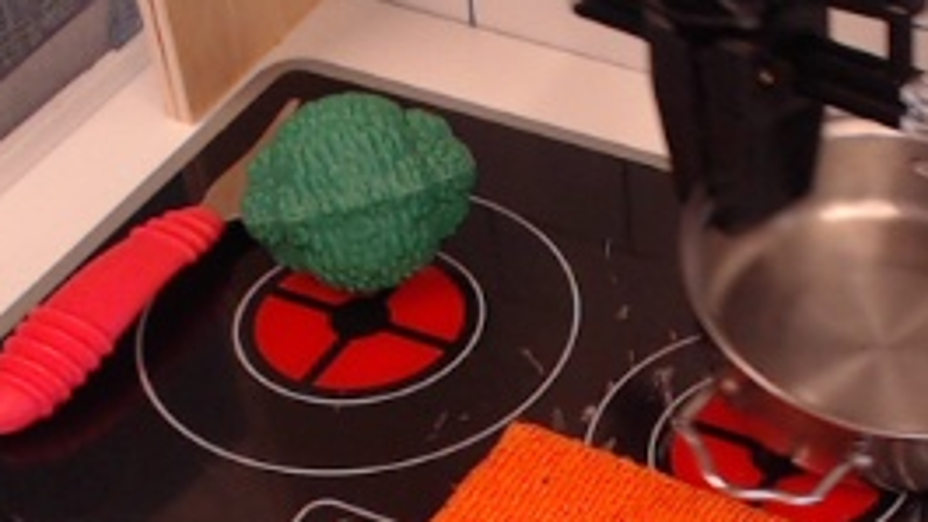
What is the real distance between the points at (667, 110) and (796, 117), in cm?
3.0
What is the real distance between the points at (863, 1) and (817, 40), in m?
0.027
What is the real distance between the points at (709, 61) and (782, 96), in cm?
2.5
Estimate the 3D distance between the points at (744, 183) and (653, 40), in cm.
3.8
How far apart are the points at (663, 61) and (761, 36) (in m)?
0.030
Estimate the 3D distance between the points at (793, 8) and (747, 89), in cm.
2.0
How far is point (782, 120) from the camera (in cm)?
48.8
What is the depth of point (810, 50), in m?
0.462
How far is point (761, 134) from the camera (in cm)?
47.3
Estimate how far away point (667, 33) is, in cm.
47.6
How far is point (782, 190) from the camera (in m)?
0.499
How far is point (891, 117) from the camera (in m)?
0.453
